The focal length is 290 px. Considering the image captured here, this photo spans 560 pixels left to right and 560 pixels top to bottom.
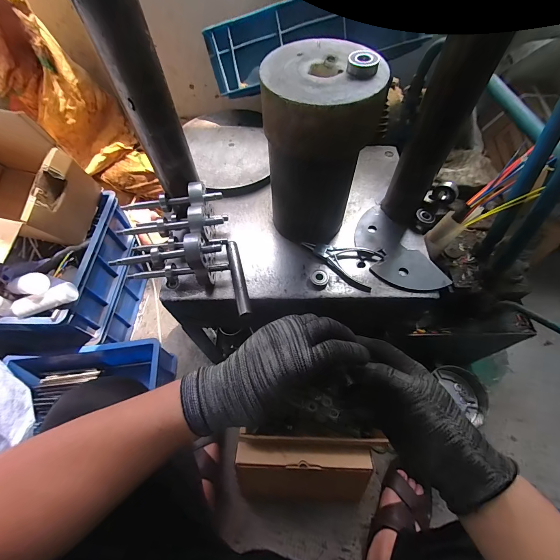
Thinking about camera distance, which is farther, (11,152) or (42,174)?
(11,152)

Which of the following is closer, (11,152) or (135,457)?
(135,457)

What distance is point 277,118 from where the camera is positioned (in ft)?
1.089

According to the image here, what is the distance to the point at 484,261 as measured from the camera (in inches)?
23.13

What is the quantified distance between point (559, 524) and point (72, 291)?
82.7 cm

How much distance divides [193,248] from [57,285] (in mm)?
442

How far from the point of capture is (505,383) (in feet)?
2.707

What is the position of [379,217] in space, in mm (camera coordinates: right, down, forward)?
(188, -117, 545)

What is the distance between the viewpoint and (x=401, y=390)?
0.843 feet

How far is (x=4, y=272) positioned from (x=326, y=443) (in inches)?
31.68

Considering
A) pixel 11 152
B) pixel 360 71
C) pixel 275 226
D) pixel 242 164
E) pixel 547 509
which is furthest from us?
pixel 11 152

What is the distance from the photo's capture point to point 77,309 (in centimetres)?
69.4

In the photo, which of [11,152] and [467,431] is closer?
[467,431]

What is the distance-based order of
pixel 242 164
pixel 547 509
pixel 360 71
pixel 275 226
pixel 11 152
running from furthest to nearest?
1. pixel 11 152
2. pixel 242 164
3. pixel 275 226
4. pixel 360 71
5. pixel 547 509

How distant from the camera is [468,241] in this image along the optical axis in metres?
0.623

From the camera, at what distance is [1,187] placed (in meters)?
0.806

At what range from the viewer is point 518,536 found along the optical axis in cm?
21.7

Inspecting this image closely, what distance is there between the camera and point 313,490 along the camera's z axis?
0.696m

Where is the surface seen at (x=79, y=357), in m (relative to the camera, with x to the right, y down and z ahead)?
(-0.571, 0.222, 0.825)

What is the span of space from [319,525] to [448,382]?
44.6 centimetres

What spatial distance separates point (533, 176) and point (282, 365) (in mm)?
516

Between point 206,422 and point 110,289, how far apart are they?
0.707m

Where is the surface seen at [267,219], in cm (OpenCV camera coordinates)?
(-2.5, -11.6, 55.6)
